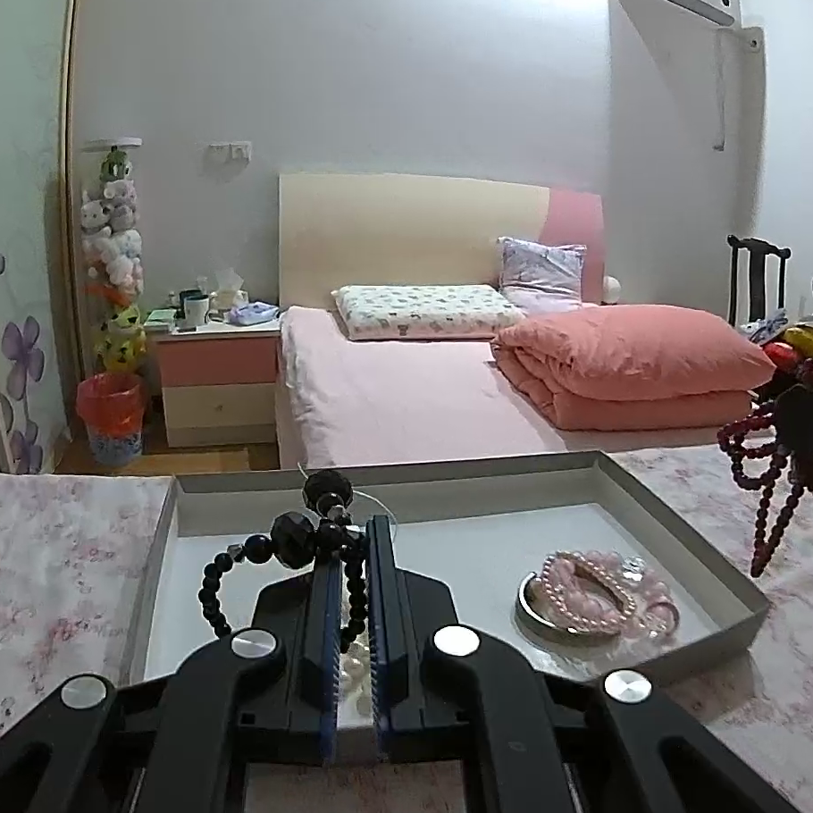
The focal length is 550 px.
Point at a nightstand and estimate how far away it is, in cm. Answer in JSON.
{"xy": [218, 370], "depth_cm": 198.2}
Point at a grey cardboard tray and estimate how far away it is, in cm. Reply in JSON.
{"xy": [476, 527], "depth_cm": 37.1}
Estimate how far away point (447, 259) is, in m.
2.263
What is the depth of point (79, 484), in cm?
40.3
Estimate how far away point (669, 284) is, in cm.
258.5
